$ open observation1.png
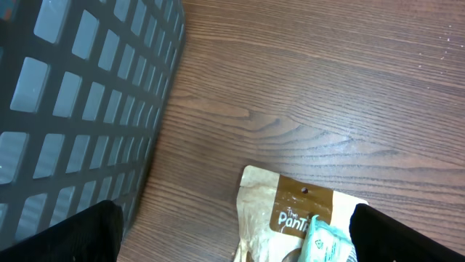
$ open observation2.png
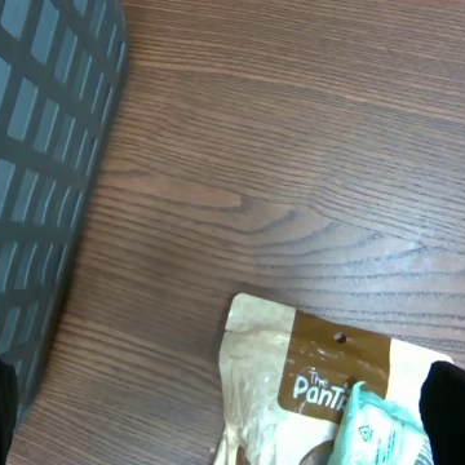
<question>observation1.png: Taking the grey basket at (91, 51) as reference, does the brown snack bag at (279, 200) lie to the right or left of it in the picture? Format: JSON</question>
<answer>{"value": "right"}</answer>
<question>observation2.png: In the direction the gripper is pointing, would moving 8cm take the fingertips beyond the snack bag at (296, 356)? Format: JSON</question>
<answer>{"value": false}</answer>
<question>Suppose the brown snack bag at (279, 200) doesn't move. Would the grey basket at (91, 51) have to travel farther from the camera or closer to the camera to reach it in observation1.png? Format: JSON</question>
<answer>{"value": "farther"}</answer>
